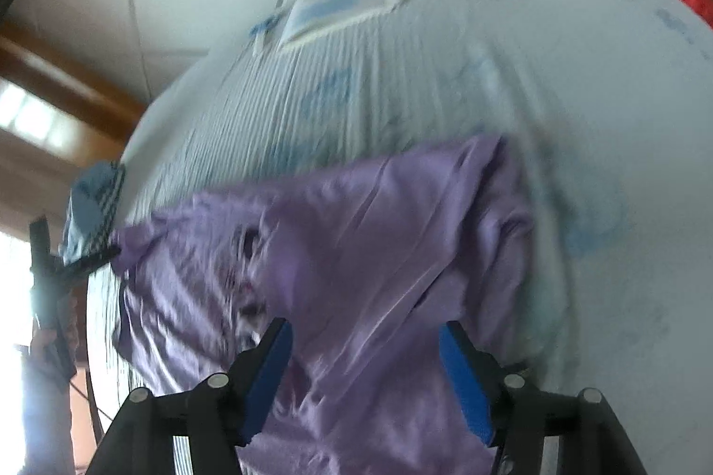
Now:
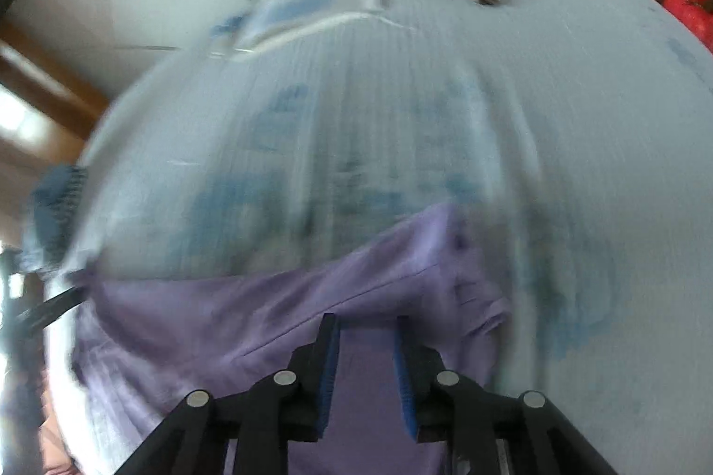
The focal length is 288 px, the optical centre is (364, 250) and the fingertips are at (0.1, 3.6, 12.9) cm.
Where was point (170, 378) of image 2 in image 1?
[217, 329]
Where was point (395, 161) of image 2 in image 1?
[429, 117]
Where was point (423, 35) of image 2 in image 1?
[441, 21]
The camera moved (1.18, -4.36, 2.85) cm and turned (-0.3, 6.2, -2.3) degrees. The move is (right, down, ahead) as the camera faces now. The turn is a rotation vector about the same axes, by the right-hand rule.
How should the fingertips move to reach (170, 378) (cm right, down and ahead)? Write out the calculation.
Match in image 1: (217, 329)
Lens distortion: too large to triangulate
Depth ≈ 16.5 cm
Right of the camera ≈ -14.6 cm
Down from the camera ≈ 9.7 cm
Offset = (right, down, depth) - fingertips = (-14.6, 9.7, 16.5) - (0.1, 3.6, 12.9) = (-14.7, 6.1, 3.6) cm
If I closed now, would that point be between the fingertips? no
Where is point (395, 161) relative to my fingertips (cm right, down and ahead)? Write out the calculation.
Match in image 1: (429, 117)
Lens distortion: too large to triangulate
Depth ≈ 16.6 cm
Right of the camera ≈ 1.9 cm
Down from the camera ≈ -5.4 cm
Offset = (right, down, depth) - fingertips = (1.9, -5.4, 16.6) - (0.1, 3.6, 12.9) = (1.8, -9.0, 3.7) cm
If I closed now, would that point be between the fingertips? no
